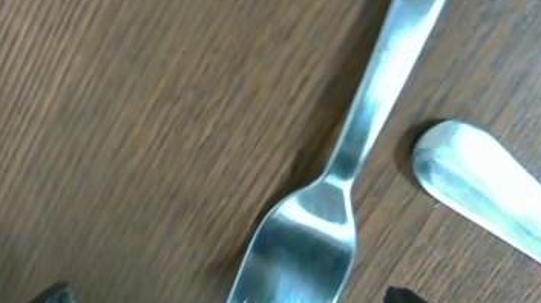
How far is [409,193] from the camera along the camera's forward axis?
13.0 cm

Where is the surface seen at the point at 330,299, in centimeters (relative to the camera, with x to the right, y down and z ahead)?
(1.5, 3.9, 13.4)

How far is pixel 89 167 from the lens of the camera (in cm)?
13.9

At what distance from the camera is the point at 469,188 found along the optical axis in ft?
0.416

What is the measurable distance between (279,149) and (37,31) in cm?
7.7

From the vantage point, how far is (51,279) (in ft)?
0.474

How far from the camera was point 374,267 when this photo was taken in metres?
0.133

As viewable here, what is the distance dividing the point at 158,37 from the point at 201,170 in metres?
0.038

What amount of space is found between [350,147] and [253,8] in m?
0.044

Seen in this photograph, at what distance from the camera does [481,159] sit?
126 millimetres

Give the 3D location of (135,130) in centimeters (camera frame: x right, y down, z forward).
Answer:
(-3.8, -0.6, 13.6)

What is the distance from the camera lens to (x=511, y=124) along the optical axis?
0.125 meters

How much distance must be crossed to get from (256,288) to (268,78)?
5.6cm

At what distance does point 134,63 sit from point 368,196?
72 mm

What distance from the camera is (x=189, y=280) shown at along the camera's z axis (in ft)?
0.458

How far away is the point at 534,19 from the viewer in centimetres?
12.2

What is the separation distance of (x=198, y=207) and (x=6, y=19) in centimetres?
7.8

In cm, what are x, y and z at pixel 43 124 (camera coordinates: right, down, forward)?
(-6.6, -0.8, 13.9)
